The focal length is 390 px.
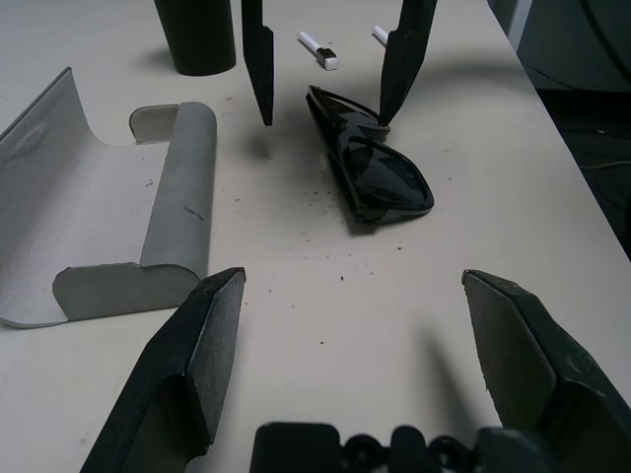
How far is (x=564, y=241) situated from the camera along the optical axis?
0.18 meters

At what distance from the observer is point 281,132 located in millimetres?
272

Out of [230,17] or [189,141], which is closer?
[189,141]

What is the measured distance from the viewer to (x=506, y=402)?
0.09 metres

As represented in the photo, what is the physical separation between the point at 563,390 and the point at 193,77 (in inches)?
14.91

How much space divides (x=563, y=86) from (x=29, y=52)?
230.6 centimetres

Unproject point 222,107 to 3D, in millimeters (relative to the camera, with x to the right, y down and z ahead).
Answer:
(-76, -107, 307)

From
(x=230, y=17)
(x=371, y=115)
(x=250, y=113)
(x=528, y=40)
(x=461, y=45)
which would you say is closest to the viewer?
(x=371, y=115)

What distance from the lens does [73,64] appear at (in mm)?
397

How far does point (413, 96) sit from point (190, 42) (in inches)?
7.96

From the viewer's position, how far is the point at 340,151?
0.20m

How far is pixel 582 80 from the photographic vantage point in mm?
1954

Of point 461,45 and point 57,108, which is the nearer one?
point 57,108

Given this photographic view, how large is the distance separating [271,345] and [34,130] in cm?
15.9

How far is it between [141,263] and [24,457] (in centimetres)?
6.9

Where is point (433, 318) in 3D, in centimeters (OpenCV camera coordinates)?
(4.6, 3.1, 15.2)

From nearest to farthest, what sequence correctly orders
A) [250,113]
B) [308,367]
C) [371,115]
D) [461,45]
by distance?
[308,367] → [371,115] → [250,113] → [461,45]

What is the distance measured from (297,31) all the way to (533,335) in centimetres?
47.5

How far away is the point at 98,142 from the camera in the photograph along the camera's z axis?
0.850ft

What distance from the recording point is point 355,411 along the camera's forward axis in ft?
0.41

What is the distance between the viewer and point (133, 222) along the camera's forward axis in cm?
20.1

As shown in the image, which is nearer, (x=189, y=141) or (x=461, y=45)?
(x=189, y=141)

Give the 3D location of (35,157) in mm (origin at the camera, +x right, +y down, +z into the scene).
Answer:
(-138, -41, 187)
